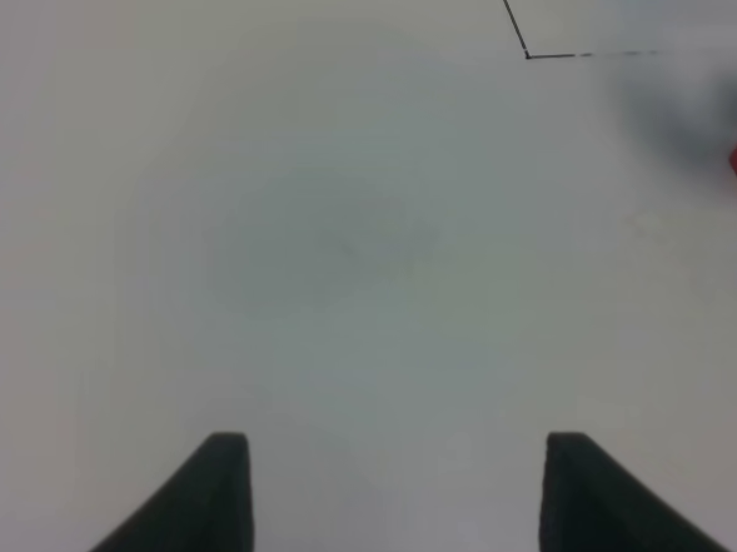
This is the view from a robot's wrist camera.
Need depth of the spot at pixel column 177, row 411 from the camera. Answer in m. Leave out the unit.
0.374

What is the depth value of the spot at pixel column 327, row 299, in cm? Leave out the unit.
41.4

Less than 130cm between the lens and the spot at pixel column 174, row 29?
Yes

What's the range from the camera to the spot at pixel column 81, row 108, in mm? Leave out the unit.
483

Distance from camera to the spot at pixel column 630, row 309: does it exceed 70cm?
No

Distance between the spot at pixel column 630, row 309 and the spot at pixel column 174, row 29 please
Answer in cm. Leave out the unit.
35.4

